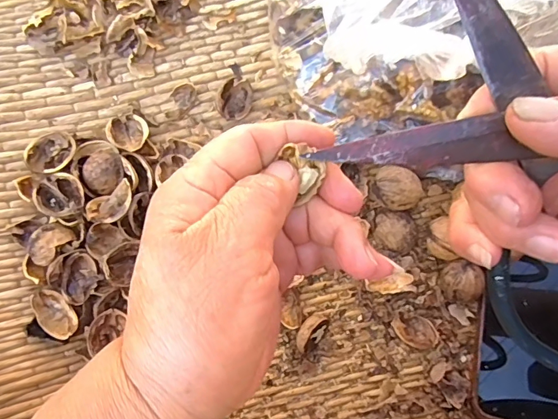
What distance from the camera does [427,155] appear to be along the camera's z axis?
18.1 centimetres

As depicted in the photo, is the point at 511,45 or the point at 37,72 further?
the point at 37,72

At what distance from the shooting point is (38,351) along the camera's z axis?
0.270 m

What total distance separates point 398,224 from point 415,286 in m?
0.048

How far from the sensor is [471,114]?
17.9 cm

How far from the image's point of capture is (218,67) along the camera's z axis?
350 millimetres

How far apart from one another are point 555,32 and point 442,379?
0.226 metres

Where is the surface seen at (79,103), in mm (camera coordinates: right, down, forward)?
(-155, -82, 326)

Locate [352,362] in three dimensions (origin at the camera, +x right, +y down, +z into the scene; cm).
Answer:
(5.2, 11.1, 32.4)

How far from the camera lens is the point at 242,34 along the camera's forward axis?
35.6cm

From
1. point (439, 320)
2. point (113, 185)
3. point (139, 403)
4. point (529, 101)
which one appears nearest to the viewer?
point (139, 403)

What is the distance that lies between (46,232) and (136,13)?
0.178 meters

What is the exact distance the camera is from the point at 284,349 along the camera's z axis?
320 mm

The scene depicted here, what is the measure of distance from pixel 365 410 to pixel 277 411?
0.204 ft

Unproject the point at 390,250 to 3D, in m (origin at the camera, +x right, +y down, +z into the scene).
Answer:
(0.082, 0.031, 0.340)

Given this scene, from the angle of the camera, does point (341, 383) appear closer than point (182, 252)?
No

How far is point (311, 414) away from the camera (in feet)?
1.024

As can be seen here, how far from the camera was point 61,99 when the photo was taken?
32.2cm

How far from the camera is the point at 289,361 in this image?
318mm

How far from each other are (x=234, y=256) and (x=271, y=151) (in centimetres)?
6.0

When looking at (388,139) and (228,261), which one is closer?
(228,261)

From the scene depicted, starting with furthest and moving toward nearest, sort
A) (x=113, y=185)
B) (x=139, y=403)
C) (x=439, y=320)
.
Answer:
(x=439, y=320)
(x=113, y=185)
(x=139, y=403)

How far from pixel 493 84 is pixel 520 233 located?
2.28 inches
